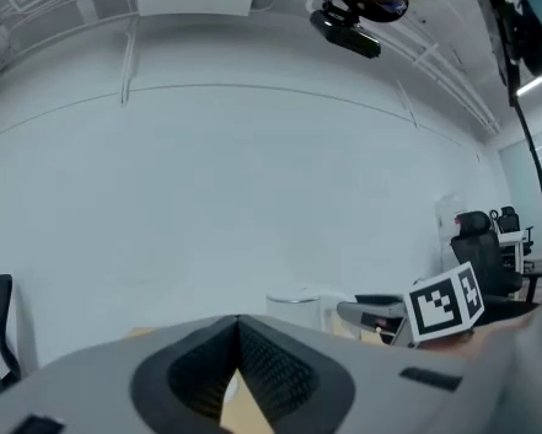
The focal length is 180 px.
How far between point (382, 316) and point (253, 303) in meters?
0.720

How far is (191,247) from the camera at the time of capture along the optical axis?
79.1 centimetres

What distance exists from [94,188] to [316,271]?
48.92 inches

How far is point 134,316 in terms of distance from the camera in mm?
642

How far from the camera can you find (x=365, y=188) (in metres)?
1.192

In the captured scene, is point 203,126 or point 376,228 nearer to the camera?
point 203,126

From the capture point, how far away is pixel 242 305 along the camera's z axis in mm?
822

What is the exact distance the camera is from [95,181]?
67.7 centimetres

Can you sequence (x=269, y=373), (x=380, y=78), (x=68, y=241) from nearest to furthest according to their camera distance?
(x=269, y=373) < (x=68, y=241) < (x=380, y=78)

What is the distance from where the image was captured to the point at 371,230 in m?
1.152

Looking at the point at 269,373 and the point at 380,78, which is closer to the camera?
the point at 269,373

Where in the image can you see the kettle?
[298, 307]

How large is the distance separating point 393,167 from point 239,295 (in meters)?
1.433

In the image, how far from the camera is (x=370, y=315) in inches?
9.24

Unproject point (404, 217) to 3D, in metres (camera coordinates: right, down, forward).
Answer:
(1.008, -0.010, 1.293)

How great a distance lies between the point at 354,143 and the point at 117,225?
151.6 cm

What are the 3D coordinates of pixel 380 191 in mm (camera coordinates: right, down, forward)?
(761, -181, 1239)

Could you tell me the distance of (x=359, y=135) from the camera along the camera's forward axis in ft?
4.172
